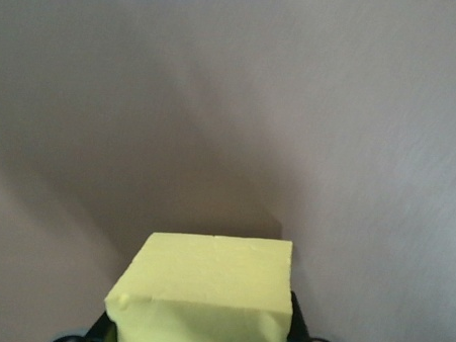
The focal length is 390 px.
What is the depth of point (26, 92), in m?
0.18
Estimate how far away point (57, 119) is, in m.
0.18
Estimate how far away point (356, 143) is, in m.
0.17
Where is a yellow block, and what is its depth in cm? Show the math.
Location: (200, 304)
Endpoints: (115, 322), (289, 322)
Span in pixels = 289 - 115 = 174 px
Real span: about 5.4 cm
Depth = focal length * real span / span in pixels = 390 * 5.4 / 174 = 12.1 cm
